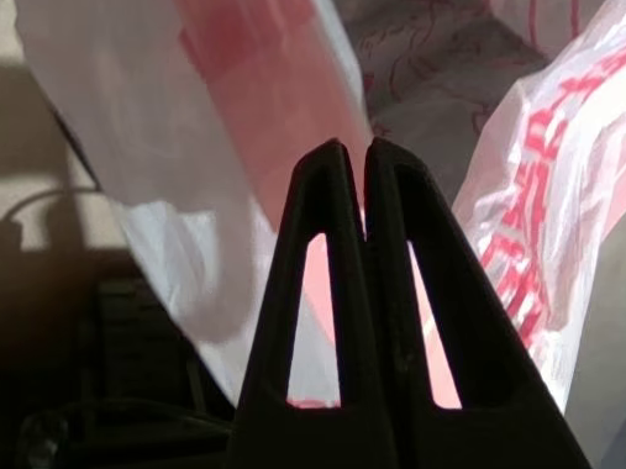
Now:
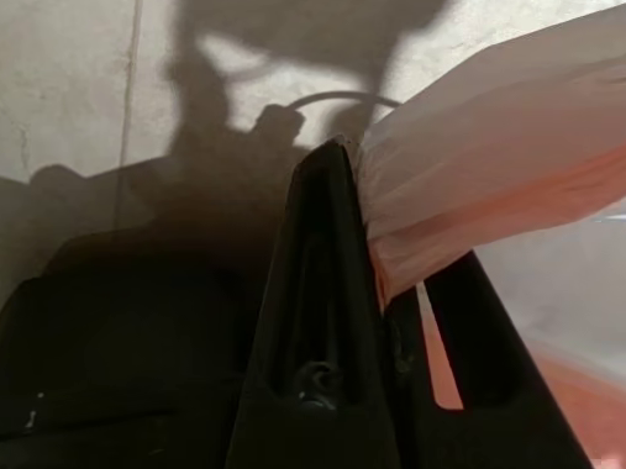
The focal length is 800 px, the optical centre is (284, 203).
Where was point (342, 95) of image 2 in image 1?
[44, 195]
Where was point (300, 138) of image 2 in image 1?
[25, 242]
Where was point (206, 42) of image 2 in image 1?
out of view
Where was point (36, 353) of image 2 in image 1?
out of view
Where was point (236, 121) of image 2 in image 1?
out of view
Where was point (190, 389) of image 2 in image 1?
out of view
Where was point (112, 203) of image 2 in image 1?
out of view
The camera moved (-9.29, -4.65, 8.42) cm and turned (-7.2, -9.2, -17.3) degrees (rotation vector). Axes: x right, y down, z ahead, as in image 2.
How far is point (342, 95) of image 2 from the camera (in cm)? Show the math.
Same point in image 1: (44, 195)
Lens distortion: small
Corrected for the turn = (44, 195) rotated by (7.2, 9.2, 17.3) degrees = (202, 46)
Shift in x = 202 - 342 = -140 px
Pixels from centre = 202 - 284 = -82 px
Depth = (focal length * move right - pixels from centre * move ahead) / shift = (800 * (-9.29) - (-82) * 8.42) / (-140) = (-7432 - (-690.44)) / (-140) = -6741.56 / (-140) = 48.2 cm
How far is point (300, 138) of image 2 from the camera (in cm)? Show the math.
Same point in image 1: (25, 242)
Lens distortion: small
Corrected for the turn = (25, 242) rotated by (7.2, 9.2, 17.3) degrees = (173, 85)
Shift in x = 173 - 300 = -127 px
Pixels from centre = 173 - 284 = -111 px
Depth = (focal length * move right - pixels from centre * move ahead) / shift = (800 * (-9.29) - (-111) * 8.42) / (-127) = (-7432 - (-934.62)) / (-127) = -6497.38 / (-127) = 51.2 cm
